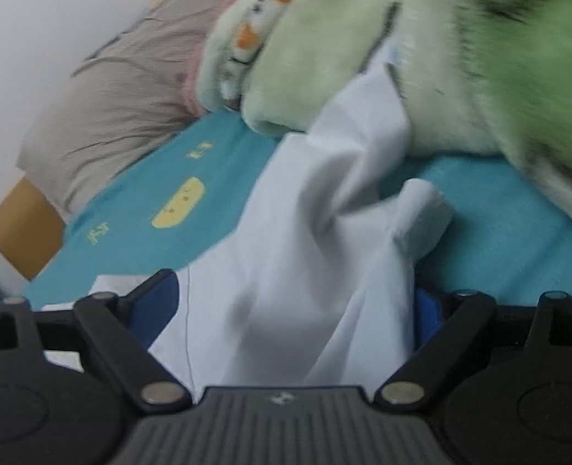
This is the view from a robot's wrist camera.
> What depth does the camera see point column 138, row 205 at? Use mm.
524 millimeters from the camera.
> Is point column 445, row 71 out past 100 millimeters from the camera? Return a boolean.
true
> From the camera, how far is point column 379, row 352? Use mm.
Around 109 millimeters.
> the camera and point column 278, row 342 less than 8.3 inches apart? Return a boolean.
true
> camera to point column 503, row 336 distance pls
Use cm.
Looks like 8.4 centimeters.
